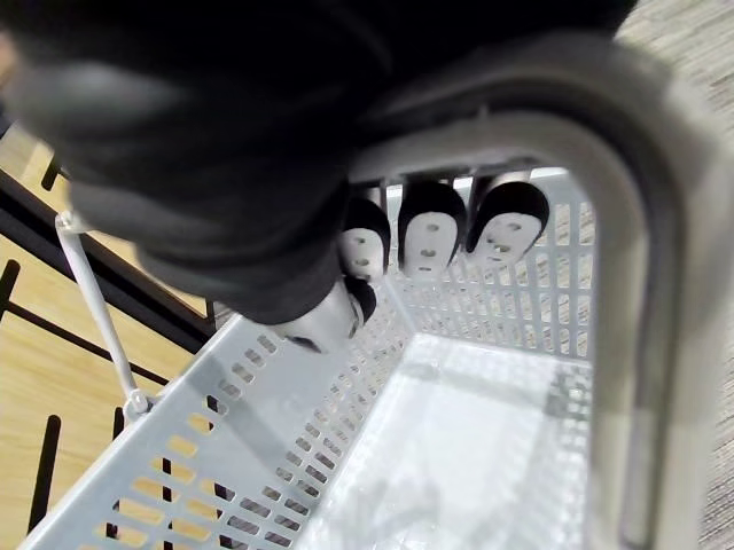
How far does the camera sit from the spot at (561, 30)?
Approximately 47 millimetres.

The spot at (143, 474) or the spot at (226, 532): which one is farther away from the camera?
The spot at (226, 532).

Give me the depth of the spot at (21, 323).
Approximately 450 millimetres.

